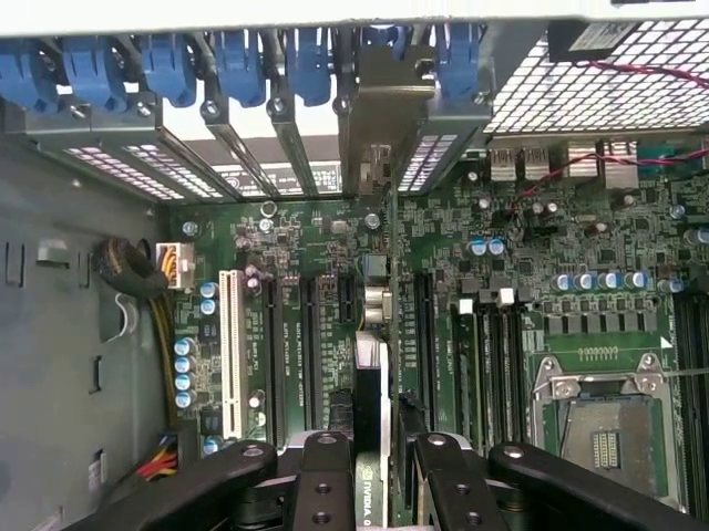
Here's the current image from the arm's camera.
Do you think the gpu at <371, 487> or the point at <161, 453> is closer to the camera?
The gpu at <371, 487>

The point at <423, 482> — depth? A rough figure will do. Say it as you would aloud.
Nine centimetres

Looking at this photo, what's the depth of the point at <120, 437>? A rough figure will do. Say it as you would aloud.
Nineteen centimetres

